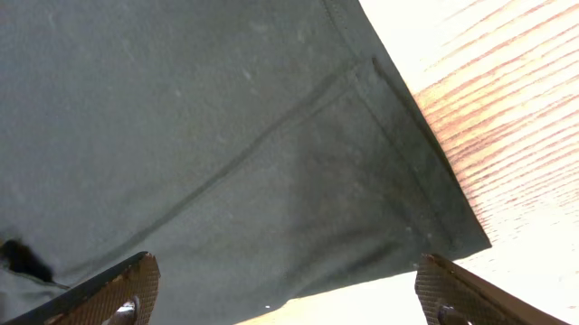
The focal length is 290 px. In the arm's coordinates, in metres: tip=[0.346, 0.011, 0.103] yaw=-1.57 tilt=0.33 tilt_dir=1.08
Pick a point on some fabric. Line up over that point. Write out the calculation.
Fabric: at (220, 144)
Spot straight below the gripper: (336, 171)
Gap right in the image ≈ -0.088 m
Gap up in the image ≈ 0.011 m
Image right, in the arm's axes = (cos(yaw), sin(yaw)) = (cos(-1.57), sin(-1.57)) = (0.001, -1.000)
Image up, in the arm's axes = (-sin(yaw), cos(yaw)) = (1.000, 0.001)
Move = gap right × image right + gap up × image up = -0.088 × (0.001, -1.000) + 0.011 × (1.000, 0.001) = (0.011, 0.088) m
Goal = tip + move = (0.346, 0.011) + (0.011, 0.088) = (0.357, 0.099) m
Length of the move = √(0.011² + 0.088²) = 0.089 m
Lined up before moving (within 0.02 m)? 0.089 ≥ 0.02, so no
